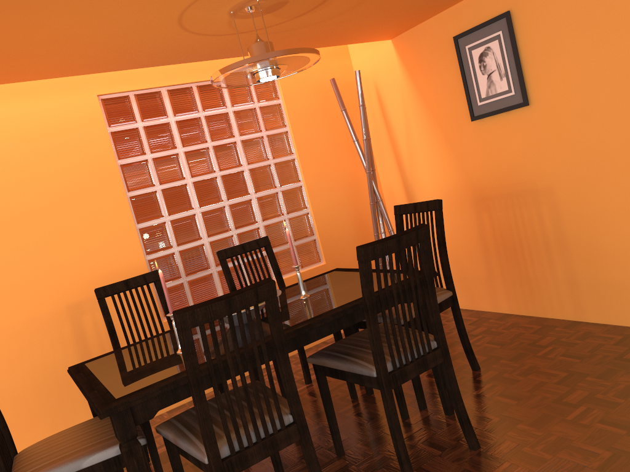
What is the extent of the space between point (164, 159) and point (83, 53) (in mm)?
947

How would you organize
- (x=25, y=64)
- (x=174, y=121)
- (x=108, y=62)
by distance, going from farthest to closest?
(x=174, y=121) → (x=108, y=62) → (x=25, y=64)

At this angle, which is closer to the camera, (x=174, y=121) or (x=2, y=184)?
(x=2, y=184)

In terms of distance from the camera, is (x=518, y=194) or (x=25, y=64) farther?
(x=518, y=194)

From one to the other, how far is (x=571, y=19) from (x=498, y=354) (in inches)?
60.6

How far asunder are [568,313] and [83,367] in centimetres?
228

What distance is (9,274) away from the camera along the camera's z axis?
2.60 m

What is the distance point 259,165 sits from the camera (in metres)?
3.32

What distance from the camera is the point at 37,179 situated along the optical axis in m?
2.67

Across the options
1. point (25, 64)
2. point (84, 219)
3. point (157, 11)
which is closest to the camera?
point (157, 11)

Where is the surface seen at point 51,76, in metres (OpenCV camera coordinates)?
(-1.11, -0.67, 2.31)

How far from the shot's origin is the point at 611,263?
8.27 ft

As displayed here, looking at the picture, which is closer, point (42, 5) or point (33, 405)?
point (42, 5)

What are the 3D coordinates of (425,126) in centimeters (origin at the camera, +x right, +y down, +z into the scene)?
(66, -65, 327)

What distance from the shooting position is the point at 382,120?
141 inches

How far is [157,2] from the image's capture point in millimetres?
1795

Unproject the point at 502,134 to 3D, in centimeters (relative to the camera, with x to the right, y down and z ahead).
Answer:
(97, -53, 282)

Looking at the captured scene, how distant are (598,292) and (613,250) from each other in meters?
0.23

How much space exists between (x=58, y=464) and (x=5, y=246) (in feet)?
4.54

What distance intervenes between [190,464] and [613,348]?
186 cm

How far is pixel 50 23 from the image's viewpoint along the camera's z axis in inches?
68.5

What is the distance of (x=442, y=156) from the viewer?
3219mm

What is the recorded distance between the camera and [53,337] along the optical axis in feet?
8.81
